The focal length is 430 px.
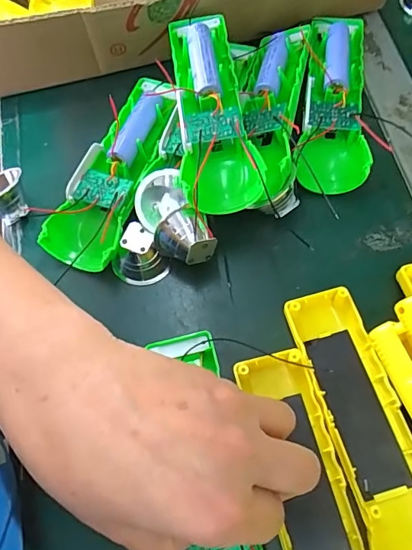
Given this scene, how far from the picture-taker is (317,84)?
329 millimetres

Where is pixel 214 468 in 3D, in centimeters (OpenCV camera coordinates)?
(0.3, 7.2, 16.2)

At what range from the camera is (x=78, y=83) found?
1.218 ft

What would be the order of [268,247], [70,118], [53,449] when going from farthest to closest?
1. [70,118]
2. [268,247]
3. [53,449]

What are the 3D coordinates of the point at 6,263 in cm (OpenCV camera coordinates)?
(-8.7, -0.5, 19.1)

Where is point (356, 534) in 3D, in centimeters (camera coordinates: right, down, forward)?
(7.7, 13.2, 22.2)

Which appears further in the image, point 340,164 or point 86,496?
point 340,164

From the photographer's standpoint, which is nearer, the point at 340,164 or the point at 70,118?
the point at 340,164

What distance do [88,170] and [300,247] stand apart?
15.8cm

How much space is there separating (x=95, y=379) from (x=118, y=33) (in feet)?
0.92

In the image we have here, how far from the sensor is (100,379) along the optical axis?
0.544 feet

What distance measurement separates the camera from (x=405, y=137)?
327 mm

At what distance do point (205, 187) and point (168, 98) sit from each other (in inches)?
4.18

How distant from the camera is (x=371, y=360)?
264 mm

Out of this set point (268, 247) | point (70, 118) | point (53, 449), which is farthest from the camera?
point (70, 118)

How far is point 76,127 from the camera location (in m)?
0.35

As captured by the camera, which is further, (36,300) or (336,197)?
(336,197)

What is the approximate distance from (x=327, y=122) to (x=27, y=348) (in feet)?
0.84

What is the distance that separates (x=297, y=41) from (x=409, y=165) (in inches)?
5.27

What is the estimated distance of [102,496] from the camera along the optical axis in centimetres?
15.9

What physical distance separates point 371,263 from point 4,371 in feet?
0.78

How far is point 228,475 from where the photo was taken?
0.530ft

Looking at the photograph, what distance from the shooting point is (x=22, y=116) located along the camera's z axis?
35.9cm
